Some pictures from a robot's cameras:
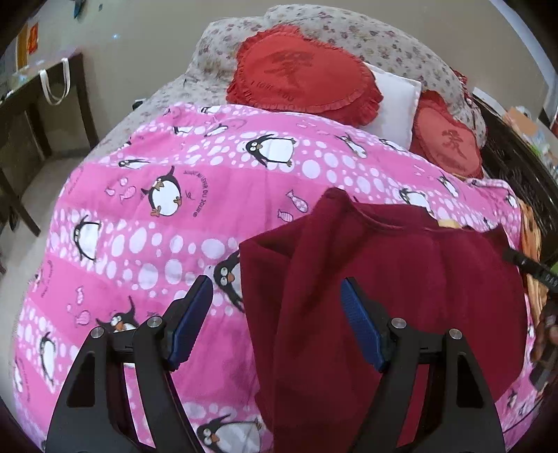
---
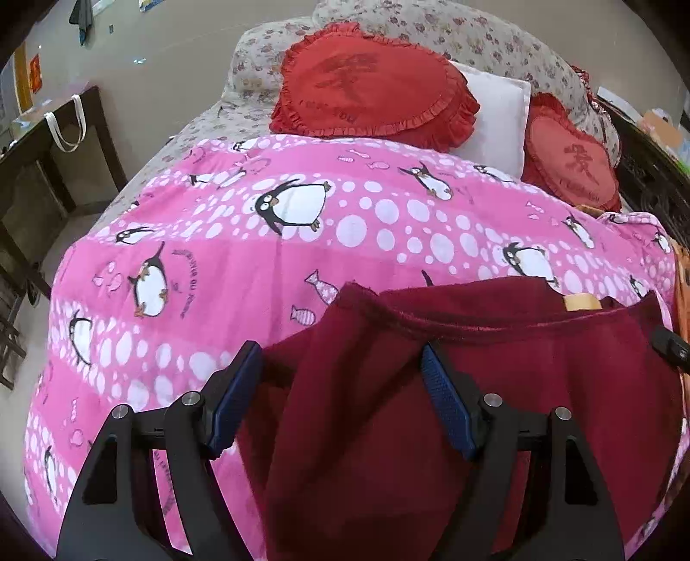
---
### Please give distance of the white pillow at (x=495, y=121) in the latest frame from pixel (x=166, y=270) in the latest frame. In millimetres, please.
Approx. 634 millimetres.

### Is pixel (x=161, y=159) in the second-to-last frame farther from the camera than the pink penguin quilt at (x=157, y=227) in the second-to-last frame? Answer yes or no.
Yes.

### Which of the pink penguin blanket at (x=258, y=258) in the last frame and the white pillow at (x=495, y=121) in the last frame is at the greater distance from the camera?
The white pillow.

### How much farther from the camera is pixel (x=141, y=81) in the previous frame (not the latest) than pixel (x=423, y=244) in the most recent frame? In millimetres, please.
661 millimetres.

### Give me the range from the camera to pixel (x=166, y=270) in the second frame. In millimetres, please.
Approx. 154 millimetres.

